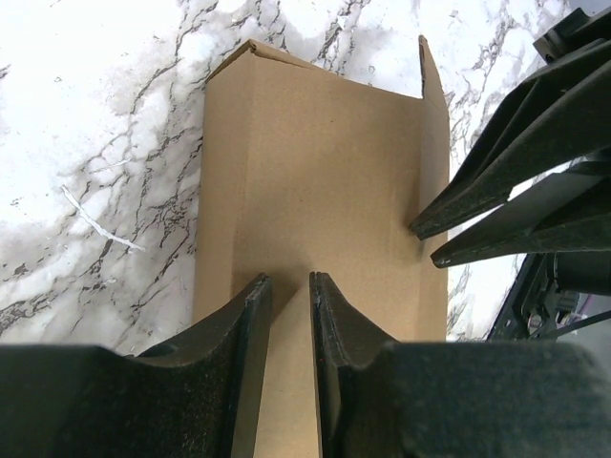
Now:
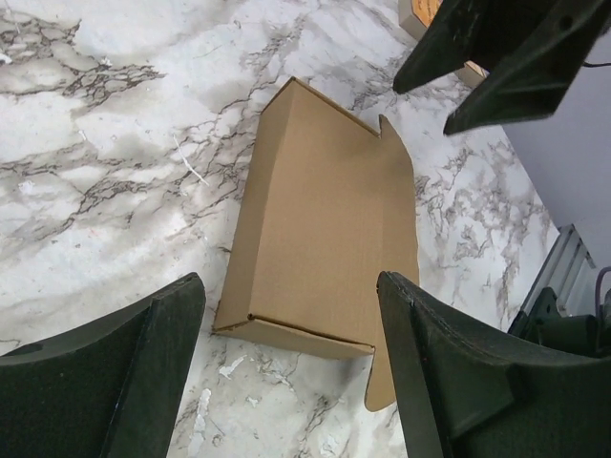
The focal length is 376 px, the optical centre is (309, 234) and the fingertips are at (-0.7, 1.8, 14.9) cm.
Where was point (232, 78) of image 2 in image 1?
[141, 28]
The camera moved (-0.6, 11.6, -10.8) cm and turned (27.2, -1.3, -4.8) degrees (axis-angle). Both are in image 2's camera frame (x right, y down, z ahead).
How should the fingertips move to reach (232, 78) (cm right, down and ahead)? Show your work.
Match in image 1: (141, 28)
Lens distortion: small
Corrected for the turn = (141, 28) rotated by (-27.2, 1.3, 4.8) degrees = (180, 214)
Shift in y = 214 - 78 = 136 px
Pixels from centre = 214 - 234 = -20 px
Depth = (focal length * move down - pixels from centre * move ahead) / shift = (376 * 11.6 - (-20) * (-10.8)) / 136 = (4361.6 - 216) / 136 = 4145.6 / 136 = 30.5 cm
Right of the camera = (x - centre x) * depth / focal length = (232 - 309) * 30.5 / 376 = -6.2 cm
Down from the camera = (y - centre y) * depth / focal length = (78 - 234) * 30.5 / 376 = -12.7 cm
Offset = (right, down, depth) - fingertips = (-6.2, -12.7, 30.5) - (-0.7, 1.8, 14.9) = (-5.5, -14.5, 15.6) cm
If I closed now, would that point be between the fingertips? no
